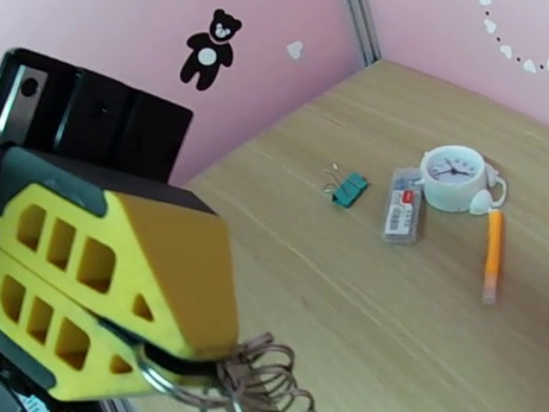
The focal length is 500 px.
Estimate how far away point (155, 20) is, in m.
0.73
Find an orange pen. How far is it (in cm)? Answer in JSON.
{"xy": [491, 255], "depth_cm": 52.1}
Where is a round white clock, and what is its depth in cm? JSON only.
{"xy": [452, 173], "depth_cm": 60.1}
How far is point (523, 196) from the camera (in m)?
0.57
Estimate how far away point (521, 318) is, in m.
0.47
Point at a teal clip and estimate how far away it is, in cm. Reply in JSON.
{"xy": [350, 189], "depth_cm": 67.2}
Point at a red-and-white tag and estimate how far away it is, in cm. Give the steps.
Pixel: (402, 214)
Edge pixels: (387, 202), (424, 208)
Size in the image = sqrt((424 - 387)^2 + (208 - 202)^2) = 37 px
Real size ≈ 4.7 cm
Depth = focal length * real size / size in the image = 500 * 4.7 / 37 = 63.5 cm
